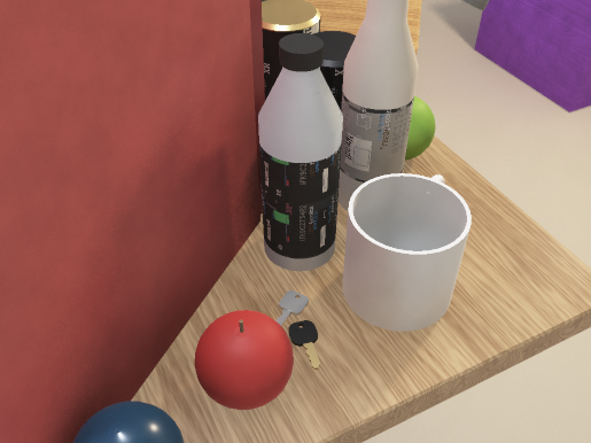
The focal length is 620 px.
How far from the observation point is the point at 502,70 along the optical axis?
229.3 cm

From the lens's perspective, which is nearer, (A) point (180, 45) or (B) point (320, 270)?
(A) point (180, 45)

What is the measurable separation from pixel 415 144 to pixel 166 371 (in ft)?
1.044

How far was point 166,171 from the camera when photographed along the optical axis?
1.291 feet

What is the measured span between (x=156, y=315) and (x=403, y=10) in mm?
284

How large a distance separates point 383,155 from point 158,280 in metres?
0.220

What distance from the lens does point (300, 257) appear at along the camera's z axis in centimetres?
51.3

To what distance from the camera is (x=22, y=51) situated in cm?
26.1

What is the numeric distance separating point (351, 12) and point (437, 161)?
3.427 ft

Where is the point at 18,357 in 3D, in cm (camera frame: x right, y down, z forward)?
(-13.7, 6.8, 31.1)

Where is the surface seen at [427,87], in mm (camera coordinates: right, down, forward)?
(467, -472, 2199)

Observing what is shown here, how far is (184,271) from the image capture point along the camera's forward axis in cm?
45.4

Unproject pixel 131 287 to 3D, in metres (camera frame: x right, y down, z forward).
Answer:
(-0.103, 0.041, 0.392)

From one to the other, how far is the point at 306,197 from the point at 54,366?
0.703 feet

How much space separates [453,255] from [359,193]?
0.085 meters

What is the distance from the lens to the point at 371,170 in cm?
53.9

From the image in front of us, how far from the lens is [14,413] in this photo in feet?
1.048

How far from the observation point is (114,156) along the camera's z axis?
338mm

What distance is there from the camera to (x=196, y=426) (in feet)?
1.372
